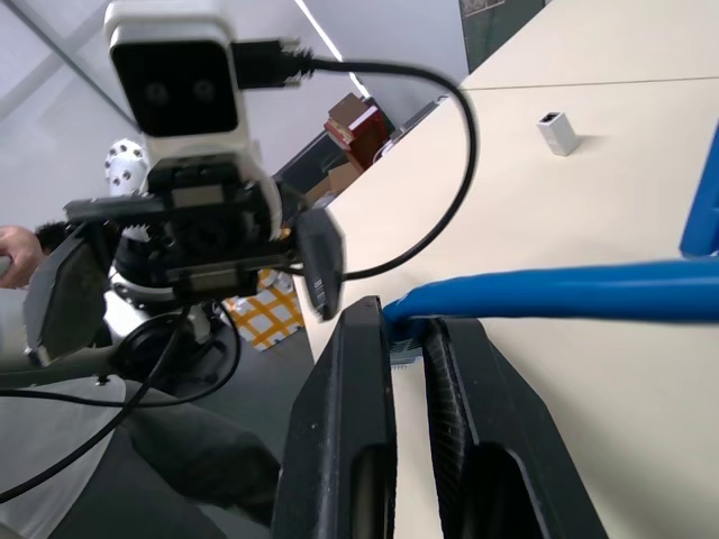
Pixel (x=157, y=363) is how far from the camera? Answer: 31.9 centimeters
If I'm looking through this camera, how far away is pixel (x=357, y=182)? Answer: 68.5 centimeters
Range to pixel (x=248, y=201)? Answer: 17.2 centimeters
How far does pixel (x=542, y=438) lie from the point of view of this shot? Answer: 6.2 centimeters
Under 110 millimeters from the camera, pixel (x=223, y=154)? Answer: No
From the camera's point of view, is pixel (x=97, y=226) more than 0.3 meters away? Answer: No
